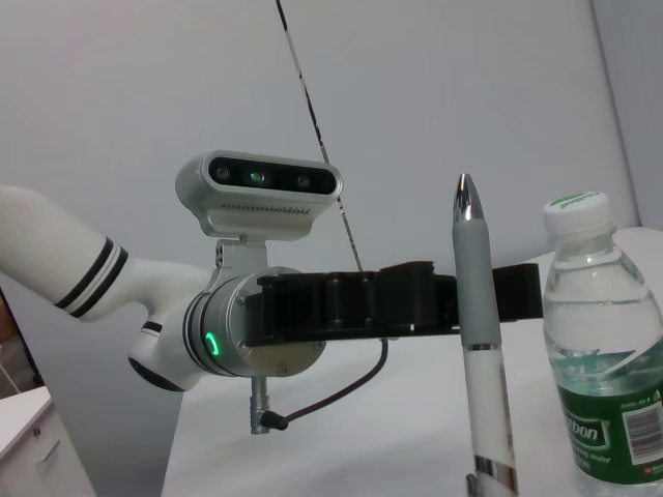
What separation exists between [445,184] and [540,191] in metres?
0.119

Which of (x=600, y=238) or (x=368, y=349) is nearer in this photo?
(x=600, y=238)

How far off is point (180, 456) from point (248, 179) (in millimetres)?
339

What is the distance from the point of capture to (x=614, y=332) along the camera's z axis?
0.314m

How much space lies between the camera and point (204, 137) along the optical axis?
0.765m

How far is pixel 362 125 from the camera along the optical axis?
775 mm

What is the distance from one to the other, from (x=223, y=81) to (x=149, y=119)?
0.327 ft

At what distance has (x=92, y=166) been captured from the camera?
0.766 metres

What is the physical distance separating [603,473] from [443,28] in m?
0.566

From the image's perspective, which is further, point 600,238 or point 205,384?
point 205,384

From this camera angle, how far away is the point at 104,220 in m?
0.780

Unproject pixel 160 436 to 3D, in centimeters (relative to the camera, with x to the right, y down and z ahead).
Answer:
(-23.8, 24.9, 84.3)

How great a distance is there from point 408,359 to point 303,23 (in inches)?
16.32

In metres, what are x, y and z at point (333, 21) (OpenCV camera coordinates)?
(-0.006, -0.272, 0.748)

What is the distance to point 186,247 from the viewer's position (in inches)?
31.11

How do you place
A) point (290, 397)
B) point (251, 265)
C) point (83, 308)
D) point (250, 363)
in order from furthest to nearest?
point (290, 397), point (83, 308), point (251, 265), point (250, 363)

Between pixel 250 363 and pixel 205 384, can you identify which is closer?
pixel 250 363

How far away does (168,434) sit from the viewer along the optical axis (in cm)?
84.2

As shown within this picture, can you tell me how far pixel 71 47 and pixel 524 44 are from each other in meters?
0.532

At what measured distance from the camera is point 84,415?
0.834 metres

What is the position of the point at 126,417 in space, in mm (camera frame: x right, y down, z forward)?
(-280, 222, 836)

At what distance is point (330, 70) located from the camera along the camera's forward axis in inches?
29.93

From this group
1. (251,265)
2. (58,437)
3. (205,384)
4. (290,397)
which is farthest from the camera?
(58,437)
